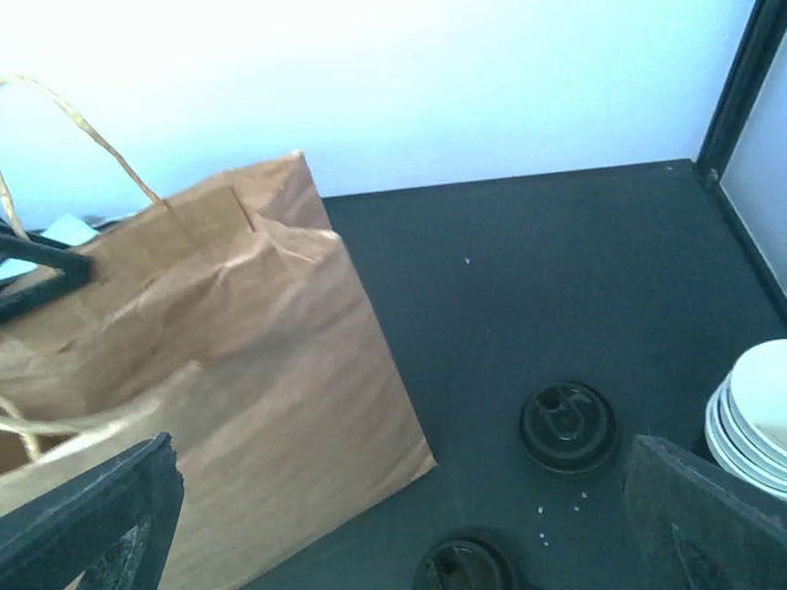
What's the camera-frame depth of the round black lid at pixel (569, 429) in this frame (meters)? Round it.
About 0.42 meters from the camera.

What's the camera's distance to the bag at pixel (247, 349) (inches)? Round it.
Around 8 inches.

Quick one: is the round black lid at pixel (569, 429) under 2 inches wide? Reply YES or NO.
NO.

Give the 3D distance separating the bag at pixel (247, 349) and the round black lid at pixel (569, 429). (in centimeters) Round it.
About 31 centimeters.

